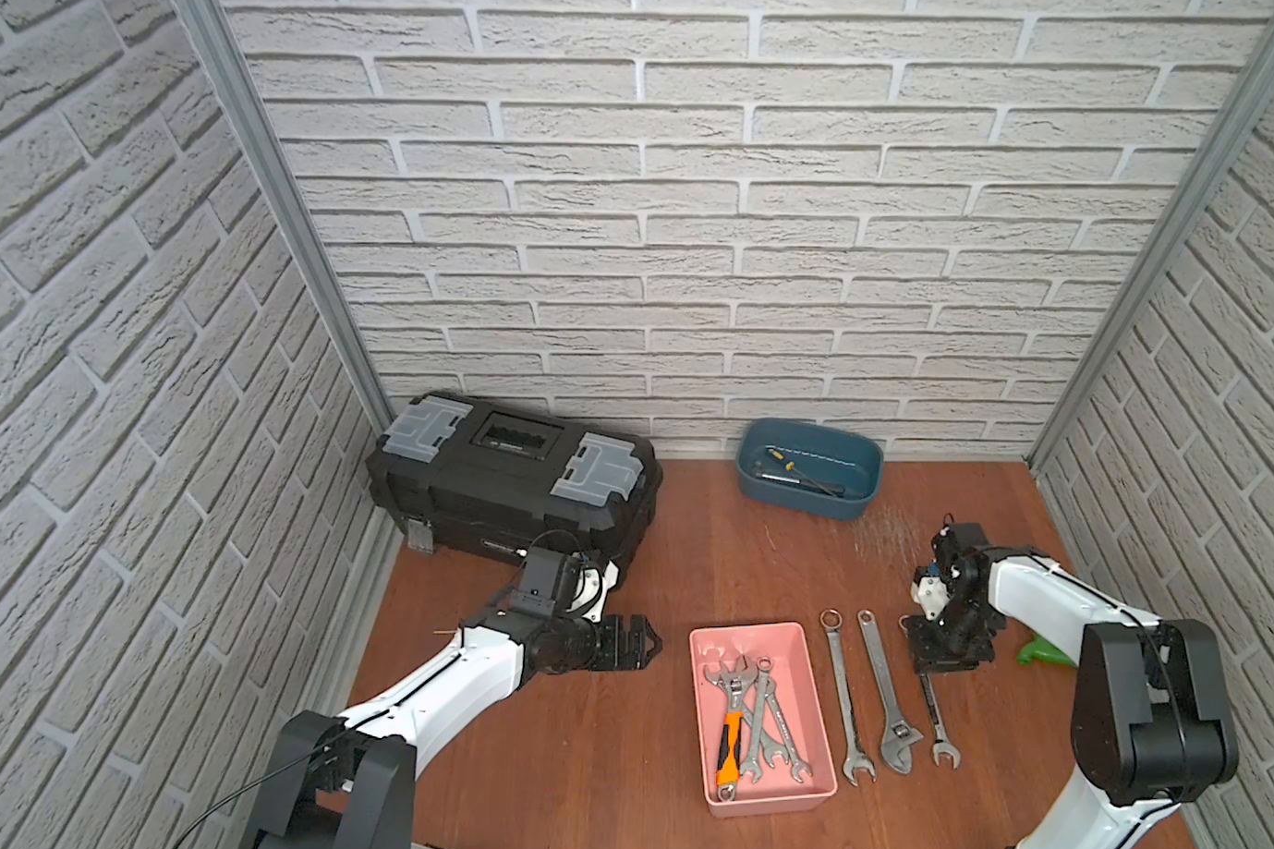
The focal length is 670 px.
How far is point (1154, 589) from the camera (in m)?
0.961
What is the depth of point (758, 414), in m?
1.201
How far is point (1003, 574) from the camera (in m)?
0.681
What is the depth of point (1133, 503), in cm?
101.5
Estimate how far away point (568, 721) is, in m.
0.916
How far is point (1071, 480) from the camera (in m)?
1.183
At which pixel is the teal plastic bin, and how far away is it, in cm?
(812, 467), 121.0 cm
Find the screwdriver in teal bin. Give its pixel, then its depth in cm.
(792, 466), 120.3 cm
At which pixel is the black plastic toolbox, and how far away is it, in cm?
(548, 486), 94.2 cm
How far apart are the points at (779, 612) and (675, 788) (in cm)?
30.5
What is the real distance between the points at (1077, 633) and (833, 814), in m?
0.413
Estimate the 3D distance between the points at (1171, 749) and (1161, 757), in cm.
1.0
